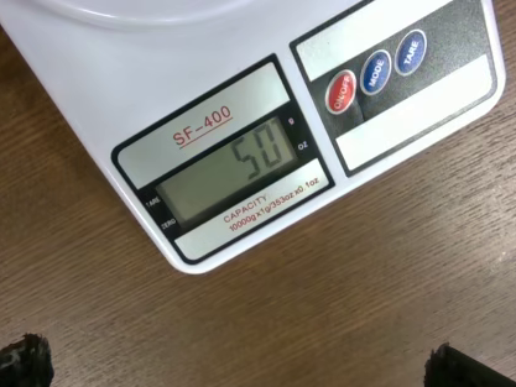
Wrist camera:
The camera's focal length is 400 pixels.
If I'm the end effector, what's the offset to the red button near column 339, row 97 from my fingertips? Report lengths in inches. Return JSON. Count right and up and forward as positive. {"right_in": 1.4, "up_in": 1.9, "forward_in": 3.3}
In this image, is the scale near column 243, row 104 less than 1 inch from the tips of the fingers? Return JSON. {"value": false}
